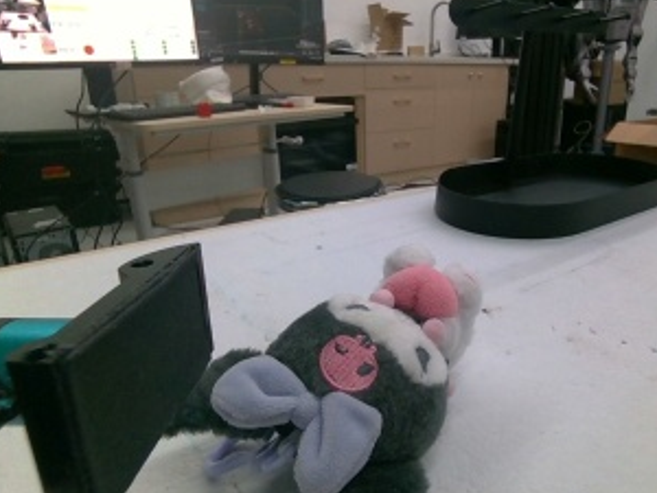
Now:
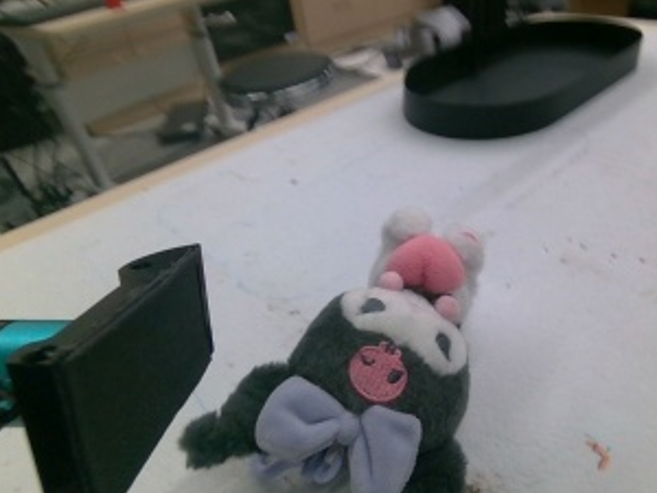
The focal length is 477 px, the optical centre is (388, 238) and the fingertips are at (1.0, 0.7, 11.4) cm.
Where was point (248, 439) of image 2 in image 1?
[206, 404]
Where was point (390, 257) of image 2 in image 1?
[387, 280]
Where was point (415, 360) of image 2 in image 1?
[388, 358]
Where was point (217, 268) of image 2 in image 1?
[227, 302]
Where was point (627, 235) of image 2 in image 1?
[640, 327]
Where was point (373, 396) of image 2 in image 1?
[339, 384]
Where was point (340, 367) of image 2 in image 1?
[312, 349]
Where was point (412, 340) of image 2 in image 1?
[390, 341]
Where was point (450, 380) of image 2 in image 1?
[422, 388]
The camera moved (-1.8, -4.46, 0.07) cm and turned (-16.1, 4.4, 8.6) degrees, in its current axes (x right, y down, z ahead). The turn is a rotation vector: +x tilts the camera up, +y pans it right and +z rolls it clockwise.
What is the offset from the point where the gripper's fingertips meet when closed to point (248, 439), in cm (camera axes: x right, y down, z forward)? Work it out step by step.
Match in image 1: (206, 404)
Lens distortion: small
With the camera's turn undone = (206, 404) rotated by (16.1, -4.4, -8.6) degrees = (192, 294)
Parallax in y = 294 - 439 = -145 px
Pixels from centre = 294 - 238 = 56 px
Depth = (focal length × move down - pixels from centre × move ahead) / parallax = (477 × (-4.46) - 56 × 0.07) / (-145) = (-2127.42 - 3.92) / (-145) = -2131.34 / (-145) = 14.7 cm
Right of the camera = (x - centre x) × depth / focal length = (248 - 388) × 14.7 / 477 = -4.3 cm
Down from the camera = (y - centre y) × depth / focal length = (439 - 238) × 14.7 / 477 = 6.2 cm
Offset = (right, down, depth) - fingertips = (-4.3, 6.2, 14.7) - (1.0, 0.7, 11.4) = (-5.3, 5.5, 3.3) cm
Would closing now pinch that exact spot? no
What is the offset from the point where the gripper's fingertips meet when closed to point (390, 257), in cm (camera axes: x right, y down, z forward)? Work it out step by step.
Match in image 1: (387, 280)
Lens distortion: small
With the camera's turn undone = (387, 280) rotated by (16.1, -4.4, -8.6) degrees = (346, 148)
Parallax in y = 148 - 257 = -109 px
Pixels from centre = 148 - 238 = -90 px
Depth = (focal length × move down - pixels from centre × move ahead) / parallax = (477 × (-4.46) - (-90) × 0.07) / (-109) = (-2127.42 - (-6.3)) / (-109) = -2121.12 / (-109) = 19.5 cm
Right of the camera = (x - centre x) × depth / focal length = (390 - 388) × 19.5 / 477 = 0.1 cm
Down from the camera = (y - centre y) × depth / focal length = (257 - 238) × 19.5 / 477 = 0.8 cm
Offset = (right, down, depth) - fingertips = (0.1, 0.8, 19.5) - (1.0, 0.7, 11.4) = (-0.9, 0.1, 8.1) cm
Would closing now pinch that exact spot? no
